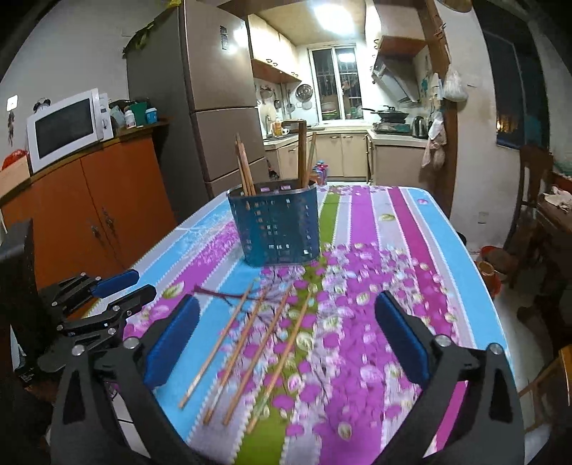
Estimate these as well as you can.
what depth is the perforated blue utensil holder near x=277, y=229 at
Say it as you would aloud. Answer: Thirty-six centimetres.
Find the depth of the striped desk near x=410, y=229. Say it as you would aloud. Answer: Forty-five centimetres.
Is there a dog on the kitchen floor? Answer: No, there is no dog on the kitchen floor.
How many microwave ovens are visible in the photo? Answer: One microwave oven
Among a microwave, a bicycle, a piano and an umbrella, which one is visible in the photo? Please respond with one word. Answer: Microwave
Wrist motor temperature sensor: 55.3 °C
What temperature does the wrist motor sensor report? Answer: The wrist motor sensor reports a temperature of 55.3 °C.
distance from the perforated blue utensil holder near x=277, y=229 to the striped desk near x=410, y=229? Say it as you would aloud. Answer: Thirty-one centimetres.
